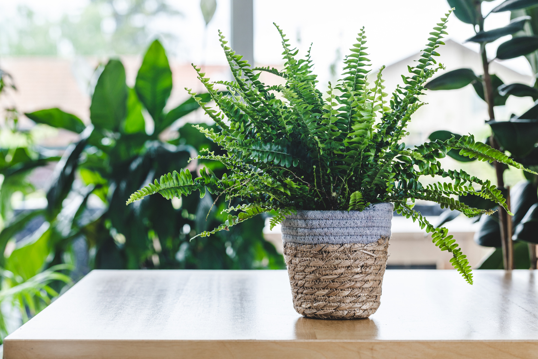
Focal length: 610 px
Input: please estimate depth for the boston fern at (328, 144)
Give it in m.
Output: about 0.759 m
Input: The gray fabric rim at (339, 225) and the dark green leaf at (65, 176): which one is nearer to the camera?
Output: the gray fabric rim
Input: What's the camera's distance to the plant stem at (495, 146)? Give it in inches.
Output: about 49.2 in
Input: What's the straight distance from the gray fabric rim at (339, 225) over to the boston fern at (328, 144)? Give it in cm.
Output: about 10.4 cm
